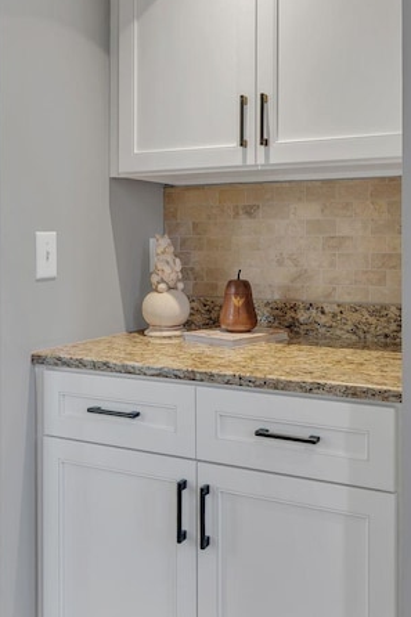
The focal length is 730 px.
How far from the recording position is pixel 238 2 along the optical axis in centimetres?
190

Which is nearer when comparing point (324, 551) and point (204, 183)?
point (324, 551)

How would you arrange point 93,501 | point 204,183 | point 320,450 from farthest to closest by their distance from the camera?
point 204,183, point 93,501, point 320,450

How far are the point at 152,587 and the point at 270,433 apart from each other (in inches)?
20.2

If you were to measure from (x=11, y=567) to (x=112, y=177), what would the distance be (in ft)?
3.63

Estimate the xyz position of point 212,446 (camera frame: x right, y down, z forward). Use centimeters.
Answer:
(2, 31, 170)

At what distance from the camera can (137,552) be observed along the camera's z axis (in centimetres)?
182

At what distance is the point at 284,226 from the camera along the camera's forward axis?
2.22m

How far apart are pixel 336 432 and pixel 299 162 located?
715 mm

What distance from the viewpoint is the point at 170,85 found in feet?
6.71

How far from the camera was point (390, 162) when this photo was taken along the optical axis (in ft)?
5.83

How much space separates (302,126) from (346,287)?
52cm

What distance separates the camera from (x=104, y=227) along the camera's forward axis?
219cm

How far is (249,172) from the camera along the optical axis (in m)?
2.07

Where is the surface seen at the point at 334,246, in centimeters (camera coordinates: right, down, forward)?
(38, -18, 214)

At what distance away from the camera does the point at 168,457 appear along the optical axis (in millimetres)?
1759

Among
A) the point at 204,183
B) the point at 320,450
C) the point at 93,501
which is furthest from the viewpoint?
the point at 204,183

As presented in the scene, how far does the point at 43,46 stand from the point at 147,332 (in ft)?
2.89

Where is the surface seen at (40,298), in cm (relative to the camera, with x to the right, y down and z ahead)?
(-43, -3, 196)

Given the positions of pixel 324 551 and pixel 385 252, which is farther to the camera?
pixel 385 252

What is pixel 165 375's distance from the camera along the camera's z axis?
5.74ft

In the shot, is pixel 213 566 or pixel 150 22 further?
pixel 150 22

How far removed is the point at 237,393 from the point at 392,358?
429 mm
